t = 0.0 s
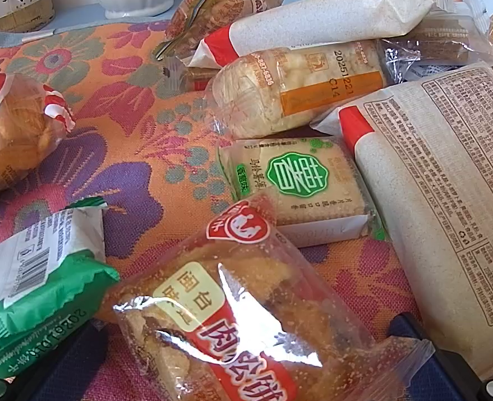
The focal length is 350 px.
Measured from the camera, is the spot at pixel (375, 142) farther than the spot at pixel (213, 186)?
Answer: no
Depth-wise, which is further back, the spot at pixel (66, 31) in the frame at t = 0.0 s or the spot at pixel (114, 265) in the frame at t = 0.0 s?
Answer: The spot at pixel (66, 31) in the frame at t = 0.0 s, it's more distant.
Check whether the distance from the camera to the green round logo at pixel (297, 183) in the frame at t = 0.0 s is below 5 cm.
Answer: no
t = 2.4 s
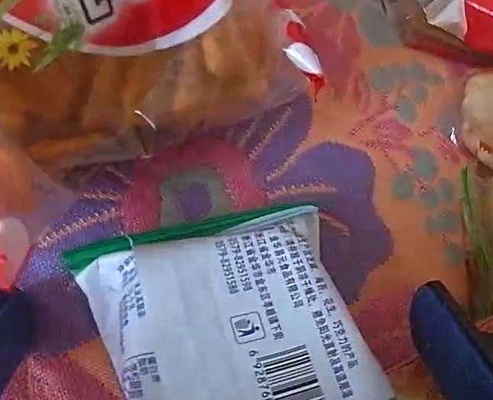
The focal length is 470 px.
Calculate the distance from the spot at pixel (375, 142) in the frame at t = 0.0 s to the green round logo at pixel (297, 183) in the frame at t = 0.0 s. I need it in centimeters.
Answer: Straight line: 3.6 cm.
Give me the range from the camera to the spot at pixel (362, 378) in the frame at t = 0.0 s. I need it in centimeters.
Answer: Maybe 6.8 cm.
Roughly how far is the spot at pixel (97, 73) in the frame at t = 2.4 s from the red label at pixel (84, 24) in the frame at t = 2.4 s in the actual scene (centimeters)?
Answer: Straight line: 1.1 cm.
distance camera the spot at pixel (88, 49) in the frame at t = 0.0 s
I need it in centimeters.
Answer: The spot at pixel (88, 49) in the frame at t = 0.0 s sits about 24.1 cm away.
